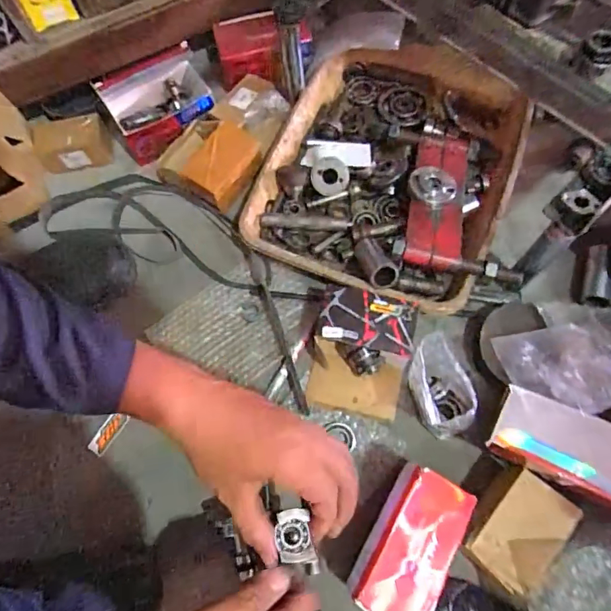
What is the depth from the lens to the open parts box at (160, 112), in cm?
60.4
